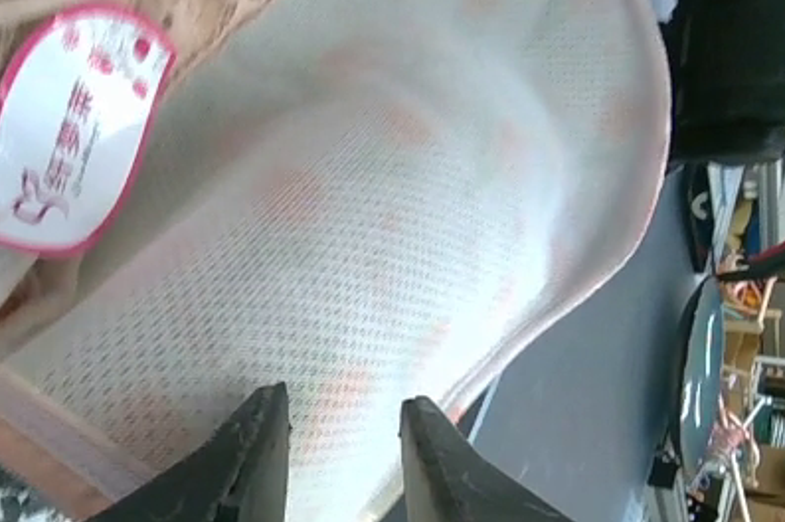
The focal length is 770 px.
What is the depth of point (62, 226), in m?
0.162
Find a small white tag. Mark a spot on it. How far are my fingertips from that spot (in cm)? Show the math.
Where the fingertips would meet: pixel (348, 412), depth ≈ 14.9 cm
Small white tag: pixel (72, 111), depth ≈ 15.7 cm
Ahead = object depth - fingertip depth = 15.7 - 14.9 = 0.8 cm
Right of the fingertips ≈ -5.7 cm
Down from the fingertips ≈ -6.0 cm
Total distance = sqrt(ahead^2 + right^2 + down^2) = sqrt(0.8^2 + (-5.7)^2 + (-6.0)^2) = 8.3 cm
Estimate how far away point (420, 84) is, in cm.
23.1
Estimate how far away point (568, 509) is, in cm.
55.4
